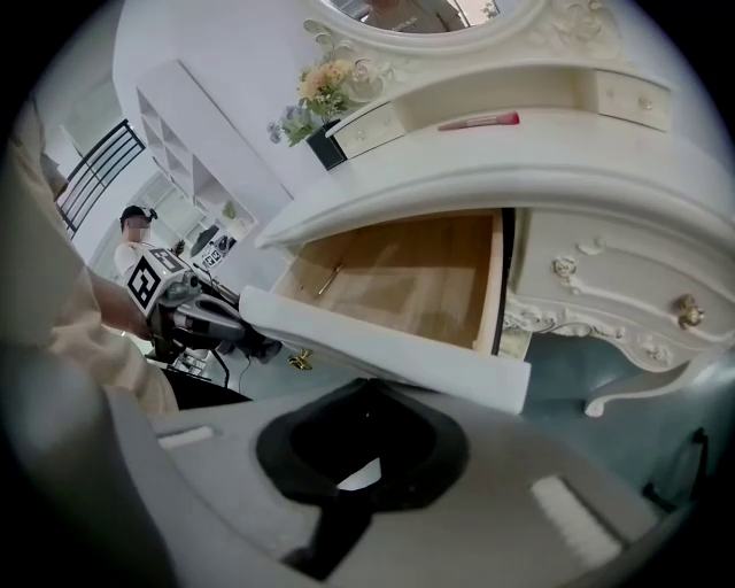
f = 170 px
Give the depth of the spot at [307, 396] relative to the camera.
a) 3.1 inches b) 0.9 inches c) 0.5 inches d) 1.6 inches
a
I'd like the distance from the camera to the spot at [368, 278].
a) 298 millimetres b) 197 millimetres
a
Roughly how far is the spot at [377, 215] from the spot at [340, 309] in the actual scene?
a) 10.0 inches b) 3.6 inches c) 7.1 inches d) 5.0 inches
c
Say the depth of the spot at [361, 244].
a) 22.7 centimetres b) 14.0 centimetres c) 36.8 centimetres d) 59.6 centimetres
c
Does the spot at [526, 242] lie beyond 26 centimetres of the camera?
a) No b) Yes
a
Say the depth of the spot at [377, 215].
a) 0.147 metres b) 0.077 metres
a
